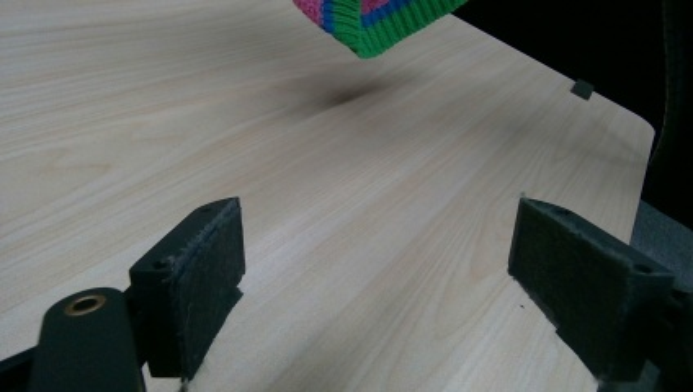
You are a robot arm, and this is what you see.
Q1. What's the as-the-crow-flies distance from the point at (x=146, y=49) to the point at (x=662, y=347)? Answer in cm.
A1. 29.9 cm.

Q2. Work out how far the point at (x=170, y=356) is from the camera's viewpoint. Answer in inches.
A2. 2.6 in.

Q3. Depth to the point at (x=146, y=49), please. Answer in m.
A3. 0.247 m.

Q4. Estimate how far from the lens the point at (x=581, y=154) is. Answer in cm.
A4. 29.9 cm.

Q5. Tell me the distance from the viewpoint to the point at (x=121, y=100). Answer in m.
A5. 0.208 m.

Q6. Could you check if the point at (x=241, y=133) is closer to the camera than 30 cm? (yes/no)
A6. Yes.

